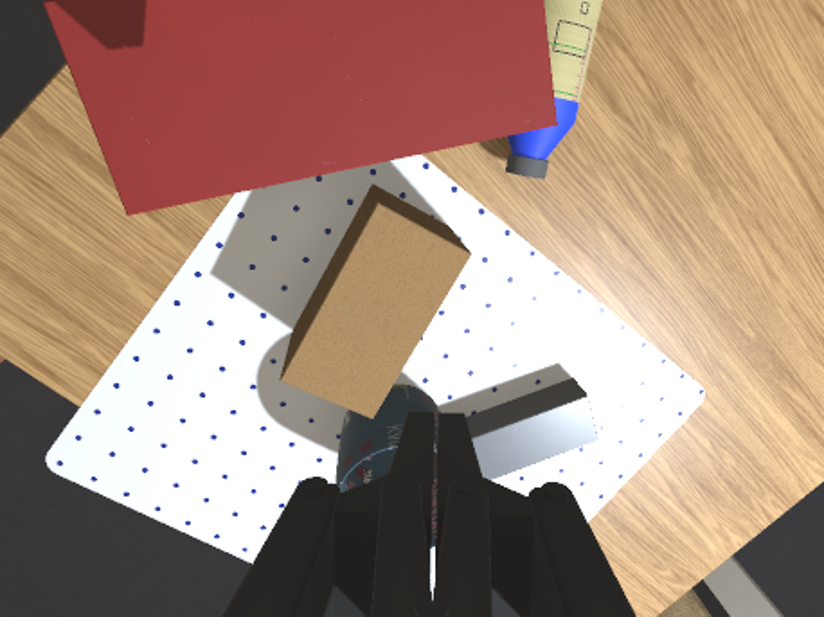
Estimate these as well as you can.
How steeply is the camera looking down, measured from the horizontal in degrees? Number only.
68
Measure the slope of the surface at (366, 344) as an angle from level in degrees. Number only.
0
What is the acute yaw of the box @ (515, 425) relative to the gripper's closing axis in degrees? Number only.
19
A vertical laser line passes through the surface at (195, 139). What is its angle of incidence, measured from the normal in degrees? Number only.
0
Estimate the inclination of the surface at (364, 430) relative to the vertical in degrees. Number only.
2
